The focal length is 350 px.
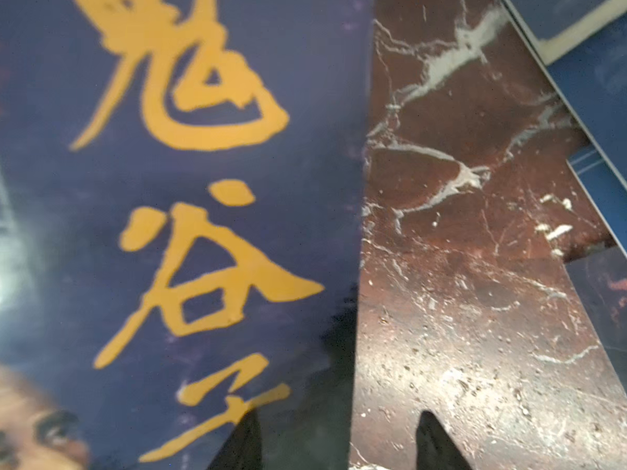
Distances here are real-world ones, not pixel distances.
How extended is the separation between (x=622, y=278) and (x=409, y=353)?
0.411ft

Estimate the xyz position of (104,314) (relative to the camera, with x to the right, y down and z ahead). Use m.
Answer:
(-0.041, 0.015, 0.073)

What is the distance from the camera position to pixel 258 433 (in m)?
0.093

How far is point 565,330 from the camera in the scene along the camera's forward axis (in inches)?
7.23

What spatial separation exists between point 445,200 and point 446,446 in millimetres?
158

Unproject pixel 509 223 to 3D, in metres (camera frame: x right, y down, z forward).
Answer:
(0.113, -0.006, 0.194)

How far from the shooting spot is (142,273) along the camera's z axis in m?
0.073

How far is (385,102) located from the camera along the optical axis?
0.753 ft

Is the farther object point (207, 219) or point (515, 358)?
point (515, 358)

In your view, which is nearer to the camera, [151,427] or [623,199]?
[151,427]

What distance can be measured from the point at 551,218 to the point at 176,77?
0.195 meters

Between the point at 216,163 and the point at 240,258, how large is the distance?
0.020 m

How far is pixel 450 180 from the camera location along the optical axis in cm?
21.0

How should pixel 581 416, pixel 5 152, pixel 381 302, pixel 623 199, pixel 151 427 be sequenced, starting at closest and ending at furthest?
pixel 5 152 < pixel 151 427 < pixel 623 199 < pixel 581 416 < pixel 381 302

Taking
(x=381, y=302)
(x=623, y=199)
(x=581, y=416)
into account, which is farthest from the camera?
(x=381, y=302)

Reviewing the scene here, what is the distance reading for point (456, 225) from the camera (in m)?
0.211

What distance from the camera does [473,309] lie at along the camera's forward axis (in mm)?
209

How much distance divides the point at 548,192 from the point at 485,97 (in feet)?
0.201

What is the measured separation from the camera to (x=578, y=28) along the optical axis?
0.149 metres

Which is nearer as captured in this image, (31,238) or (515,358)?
(31,238)

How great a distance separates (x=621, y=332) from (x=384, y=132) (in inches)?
6.41

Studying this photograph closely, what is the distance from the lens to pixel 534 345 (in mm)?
193

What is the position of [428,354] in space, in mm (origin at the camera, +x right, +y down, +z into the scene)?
(76, 73, 228)
